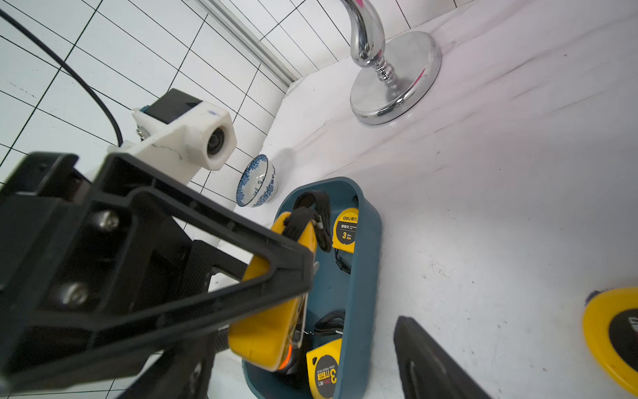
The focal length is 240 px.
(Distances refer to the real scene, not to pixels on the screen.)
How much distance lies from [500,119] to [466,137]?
33 millimetres

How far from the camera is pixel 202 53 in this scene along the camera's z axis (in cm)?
59.5

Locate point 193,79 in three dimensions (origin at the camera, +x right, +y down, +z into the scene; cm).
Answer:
(-32.6, -28.9, 59.0)

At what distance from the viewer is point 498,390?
18.9 cm

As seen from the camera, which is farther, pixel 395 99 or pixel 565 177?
pixel 395 99

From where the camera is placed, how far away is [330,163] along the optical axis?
0.443 metres

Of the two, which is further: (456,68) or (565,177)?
(456,68)

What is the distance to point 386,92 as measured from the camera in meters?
0.375

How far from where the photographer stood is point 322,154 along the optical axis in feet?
1.549

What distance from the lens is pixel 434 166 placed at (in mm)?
296

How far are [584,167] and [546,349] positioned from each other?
0.138 metres

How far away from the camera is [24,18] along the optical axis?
1.301 ft

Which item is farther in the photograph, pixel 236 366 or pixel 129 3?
pixel 129 3

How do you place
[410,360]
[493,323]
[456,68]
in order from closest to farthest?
[410,360] < [493,323] < [456,68]

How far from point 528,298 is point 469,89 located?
0.749ft

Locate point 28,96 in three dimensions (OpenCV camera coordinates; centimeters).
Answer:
(-54.3, -18.0, 40.5)

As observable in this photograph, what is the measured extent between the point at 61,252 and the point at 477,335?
0.269 meters

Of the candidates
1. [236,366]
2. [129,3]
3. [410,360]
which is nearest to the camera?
[410,360]

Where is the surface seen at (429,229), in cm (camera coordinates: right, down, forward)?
(12.1, 3.1, 27.1)

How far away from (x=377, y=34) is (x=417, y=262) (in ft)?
0.949

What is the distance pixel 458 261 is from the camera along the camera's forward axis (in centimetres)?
24.0

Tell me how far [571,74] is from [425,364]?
0.998ft

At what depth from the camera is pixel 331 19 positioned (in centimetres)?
50.5
